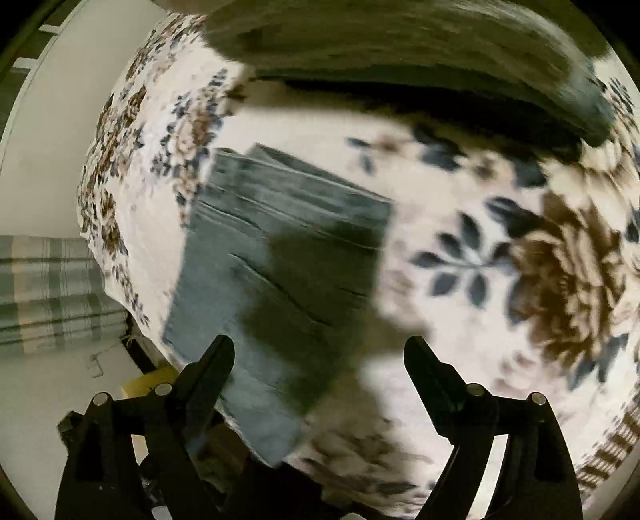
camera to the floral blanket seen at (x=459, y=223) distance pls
Its depth is about 179 mm.
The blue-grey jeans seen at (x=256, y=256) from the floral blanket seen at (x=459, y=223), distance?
I'd say 208 mm.
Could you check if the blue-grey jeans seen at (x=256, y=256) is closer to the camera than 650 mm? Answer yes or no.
Yes.
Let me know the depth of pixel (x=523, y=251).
Around 155 mm.
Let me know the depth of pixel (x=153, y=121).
Looks like 373 mm.
